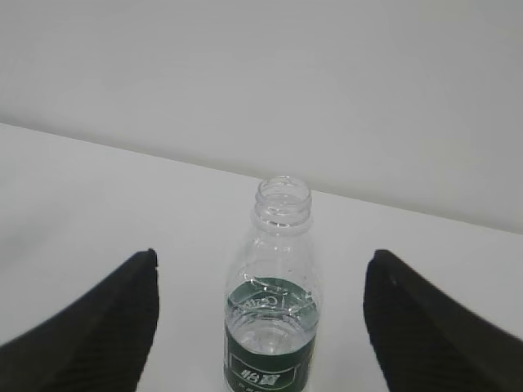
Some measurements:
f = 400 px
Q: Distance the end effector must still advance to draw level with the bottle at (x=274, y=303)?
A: Roughly 81 millimeters.
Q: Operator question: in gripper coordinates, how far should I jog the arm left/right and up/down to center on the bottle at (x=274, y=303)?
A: Right 9 millimeters / down 87 millimeters.
